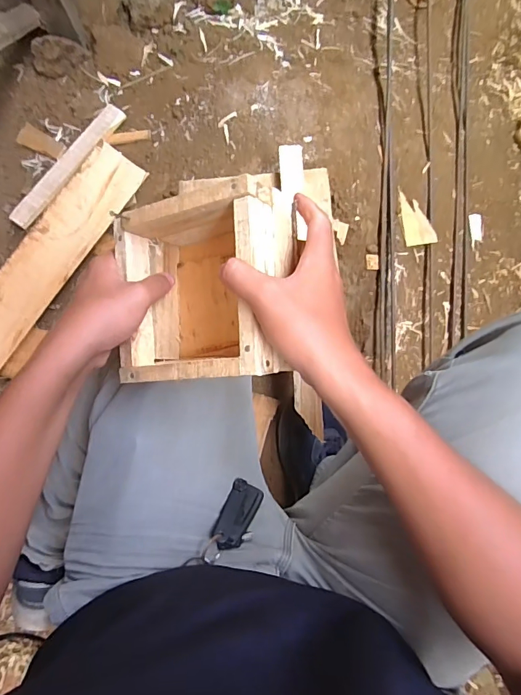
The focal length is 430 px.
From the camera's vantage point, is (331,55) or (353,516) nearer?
(353,516)

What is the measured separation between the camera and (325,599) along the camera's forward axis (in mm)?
328

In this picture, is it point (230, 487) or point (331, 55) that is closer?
point (230, 487)

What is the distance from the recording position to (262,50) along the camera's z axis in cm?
79.9

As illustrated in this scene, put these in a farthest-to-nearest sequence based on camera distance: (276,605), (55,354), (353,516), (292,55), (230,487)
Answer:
1. (292,55)
2. (230,487)
3. (353,516)
4. (55,354)
5. (276,605)

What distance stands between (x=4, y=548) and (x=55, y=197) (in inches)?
23.41

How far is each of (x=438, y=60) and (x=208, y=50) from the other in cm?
48.6

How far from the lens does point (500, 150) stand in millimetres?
881

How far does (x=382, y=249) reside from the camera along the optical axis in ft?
2.53

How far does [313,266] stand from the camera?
0.32m

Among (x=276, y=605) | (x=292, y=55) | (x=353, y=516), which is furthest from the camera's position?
(x=292, y=55)

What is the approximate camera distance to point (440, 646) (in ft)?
1.19

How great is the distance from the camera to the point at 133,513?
16.28 inches

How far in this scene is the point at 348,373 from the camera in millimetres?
298

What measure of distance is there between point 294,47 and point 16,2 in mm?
506

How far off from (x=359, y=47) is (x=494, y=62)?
0.31 metres

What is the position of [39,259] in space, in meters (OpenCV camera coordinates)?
(-0.371, -0.147, 0.723)

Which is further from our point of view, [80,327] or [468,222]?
[468,222]

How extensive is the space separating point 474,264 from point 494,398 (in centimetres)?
58.4

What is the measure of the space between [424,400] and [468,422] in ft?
0.14

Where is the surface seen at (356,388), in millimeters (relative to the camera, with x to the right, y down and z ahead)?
(66, 28, 295)

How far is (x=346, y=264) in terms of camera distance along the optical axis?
0.75 meters

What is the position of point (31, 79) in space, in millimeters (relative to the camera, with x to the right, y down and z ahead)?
(-436, -510, 821)
